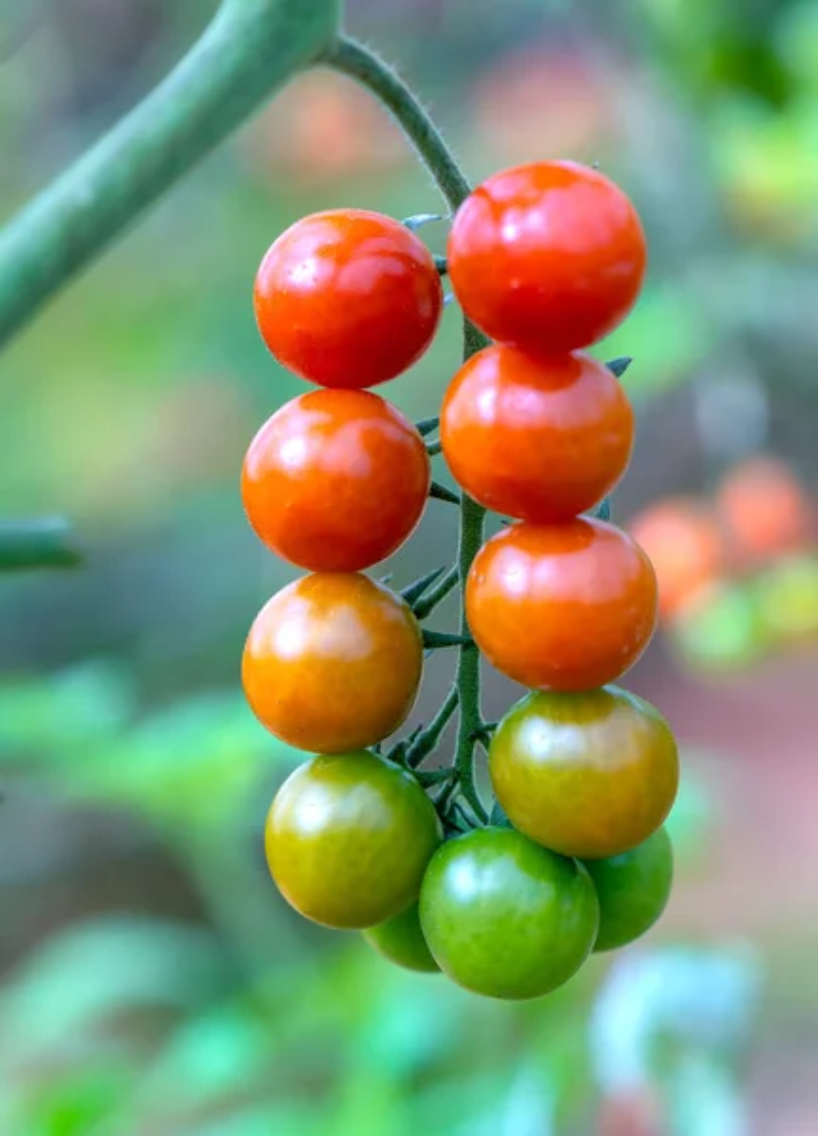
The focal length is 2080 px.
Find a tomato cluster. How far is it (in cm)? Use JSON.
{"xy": [515, 589], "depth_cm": 30.6}
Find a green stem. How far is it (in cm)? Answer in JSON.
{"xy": [472, 343], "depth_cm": 32.3}
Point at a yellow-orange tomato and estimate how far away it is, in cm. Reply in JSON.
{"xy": [561, 603], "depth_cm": 30.6}
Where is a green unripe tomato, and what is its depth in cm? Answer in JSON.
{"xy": [584, 771], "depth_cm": 31.3}
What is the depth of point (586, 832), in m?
0.316
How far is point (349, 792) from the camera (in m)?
0.327
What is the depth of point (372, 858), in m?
0.325
